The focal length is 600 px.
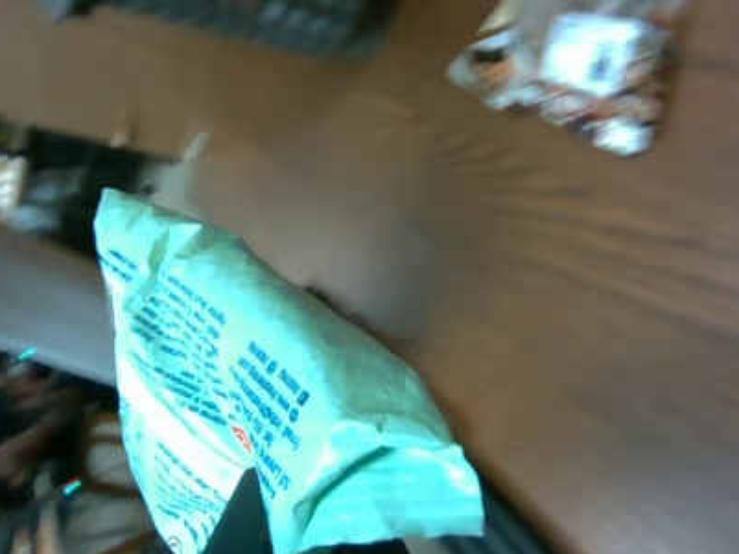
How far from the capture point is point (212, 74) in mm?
872

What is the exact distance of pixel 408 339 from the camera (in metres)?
0.506

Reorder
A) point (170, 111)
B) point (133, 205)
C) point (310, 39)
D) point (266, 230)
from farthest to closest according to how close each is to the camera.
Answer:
point (170, 111) → point (266, 230) → point (310, 39) → point (133, 205)

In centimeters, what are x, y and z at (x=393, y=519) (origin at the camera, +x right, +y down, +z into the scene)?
(0.3, 3.1, 7.6)

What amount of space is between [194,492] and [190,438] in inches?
0.46

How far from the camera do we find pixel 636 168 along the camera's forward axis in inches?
14.53

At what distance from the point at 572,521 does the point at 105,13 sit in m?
0.772

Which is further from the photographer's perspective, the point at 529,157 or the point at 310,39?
the point at 310,39

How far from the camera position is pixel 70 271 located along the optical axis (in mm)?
325

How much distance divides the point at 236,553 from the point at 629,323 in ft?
1.119

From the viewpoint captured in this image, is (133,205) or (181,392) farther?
(133,205)

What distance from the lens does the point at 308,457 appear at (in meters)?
0.077

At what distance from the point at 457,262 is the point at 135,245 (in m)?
0.363

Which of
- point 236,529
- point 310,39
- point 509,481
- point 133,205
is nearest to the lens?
point 236,529

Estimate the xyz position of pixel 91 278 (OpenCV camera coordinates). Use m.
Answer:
(-0.162, 0.001, 0.335)

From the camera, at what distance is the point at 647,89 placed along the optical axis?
0.347 metres

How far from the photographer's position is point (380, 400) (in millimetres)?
85

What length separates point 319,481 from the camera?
0.075m

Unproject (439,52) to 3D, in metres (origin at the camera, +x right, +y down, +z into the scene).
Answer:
(0.058, -0.190, 0.512)

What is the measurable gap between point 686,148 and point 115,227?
324 mm

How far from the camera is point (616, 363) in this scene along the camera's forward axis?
1.201 ft

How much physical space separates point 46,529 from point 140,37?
115.9 centimetres
